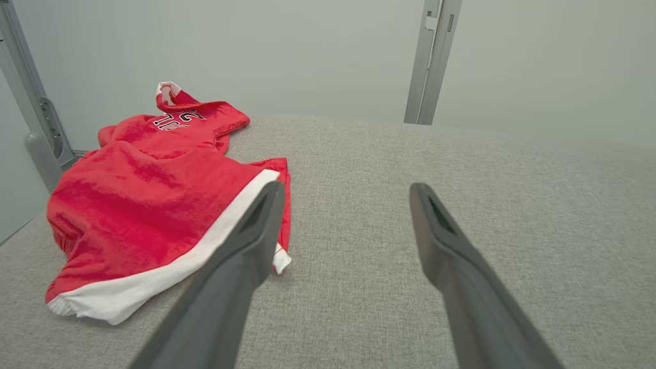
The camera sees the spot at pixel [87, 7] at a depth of 73.7 centimeters.
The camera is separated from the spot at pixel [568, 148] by 41.4 centimeters.
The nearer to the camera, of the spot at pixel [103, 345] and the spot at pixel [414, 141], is the spot at pixel [103, 345].
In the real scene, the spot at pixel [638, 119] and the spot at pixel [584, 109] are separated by 14.4 centimeters, point to point.
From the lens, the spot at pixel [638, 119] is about 71.1 centimeters away.
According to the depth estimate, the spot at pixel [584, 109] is 71.6 centimeters from the camera.
